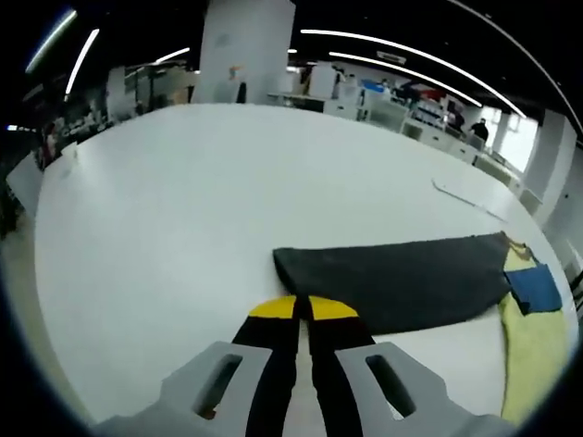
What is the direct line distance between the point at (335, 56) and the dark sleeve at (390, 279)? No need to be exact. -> 6.77 metres
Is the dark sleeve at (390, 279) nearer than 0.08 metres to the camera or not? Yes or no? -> no
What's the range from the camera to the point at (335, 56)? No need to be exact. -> 4.44 metres
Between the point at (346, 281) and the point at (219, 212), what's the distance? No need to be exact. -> 0.16 metres
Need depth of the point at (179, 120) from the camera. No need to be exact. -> 0.69 metres
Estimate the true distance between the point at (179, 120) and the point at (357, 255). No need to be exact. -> 0.88 metres
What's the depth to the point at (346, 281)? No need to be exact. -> 0.16 metres
